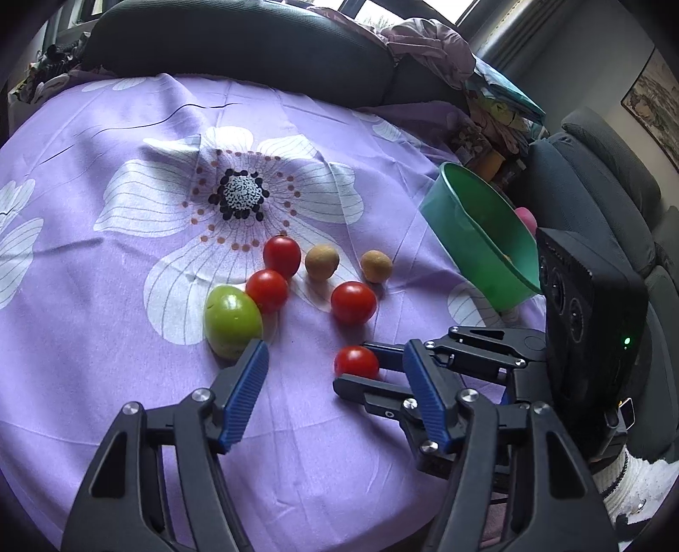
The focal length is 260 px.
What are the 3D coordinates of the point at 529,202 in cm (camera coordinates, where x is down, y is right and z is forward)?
(-24.6, 61.6, 66.2)

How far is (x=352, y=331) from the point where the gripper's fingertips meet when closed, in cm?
5.3

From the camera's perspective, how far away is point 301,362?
153 mm

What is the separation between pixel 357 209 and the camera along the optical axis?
241mm

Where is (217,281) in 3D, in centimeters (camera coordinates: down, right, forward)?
(0.2, -8.2, 15.8)

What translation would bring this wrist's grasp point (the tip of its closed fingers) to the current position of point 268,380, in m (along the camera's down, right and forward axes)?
(0.022, -0.040, 0.003)

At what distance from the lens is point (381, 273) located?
0.682ft

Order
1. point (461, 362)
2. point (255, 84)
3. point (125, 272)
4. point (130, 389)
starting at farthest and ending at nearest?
point (255, 84) → point (461, 362) → point (125, 272) → point (130, 389)

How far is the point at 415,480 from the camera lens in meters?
0.106

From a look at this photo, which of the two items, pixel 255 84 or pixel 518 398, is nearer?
pixel 518 398

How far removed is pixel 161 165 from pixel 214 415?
7.61 inches

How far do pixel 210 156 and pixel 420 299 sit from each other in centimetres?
21.8

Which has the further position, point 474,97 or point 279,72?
point 474,97

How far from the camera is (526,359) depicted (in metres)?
0.122

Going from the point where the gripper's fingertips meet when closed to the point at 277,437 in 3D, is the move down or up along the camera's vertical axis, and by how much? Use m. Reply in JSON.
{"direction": "down", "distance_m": 0.043}

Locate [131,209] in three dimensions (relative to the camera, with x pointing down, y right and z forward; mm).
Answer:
(-45, -138, 126)

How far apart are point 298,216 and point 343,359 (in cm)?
12.6

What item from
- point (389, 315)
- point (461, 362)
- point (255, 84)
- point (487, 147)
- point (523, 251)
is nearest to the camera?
point (461, 362)

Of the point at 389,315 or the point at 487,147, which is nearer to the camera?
the point at 389,315

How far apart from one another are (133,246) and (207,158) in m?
0.101

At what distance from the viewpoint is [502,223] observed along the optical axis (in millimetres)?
340

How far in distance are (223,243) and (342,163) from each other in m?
0.151

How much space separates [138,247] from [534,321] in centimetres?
48.9

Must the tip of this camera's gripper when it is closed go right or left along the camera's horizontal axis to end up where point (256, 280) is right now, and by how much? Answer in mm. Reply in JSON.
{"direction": "left", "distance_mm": 50}

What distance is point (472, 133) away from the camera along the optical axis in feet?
1.824

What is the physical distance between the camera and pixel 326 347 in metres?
0.168

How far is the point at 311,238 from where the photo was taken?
21.4cm
